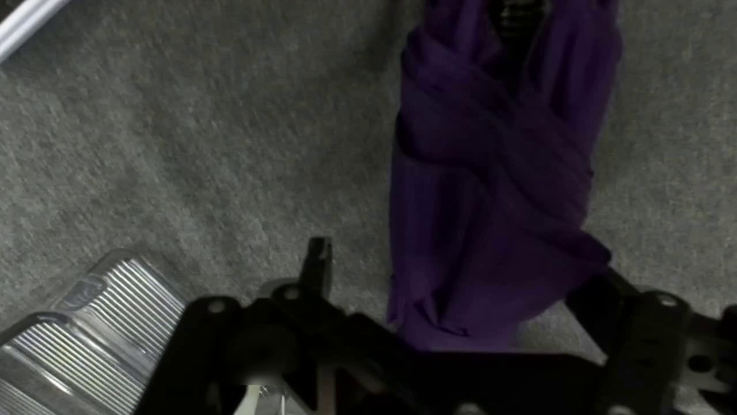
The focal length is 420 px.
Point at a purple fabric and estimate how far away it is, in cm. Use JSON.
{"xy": [495, 252], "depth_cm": 13.4}
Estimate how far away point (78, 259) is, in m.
0.191
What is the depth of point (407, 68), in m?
0.124
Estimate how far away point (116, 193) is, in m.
0.176
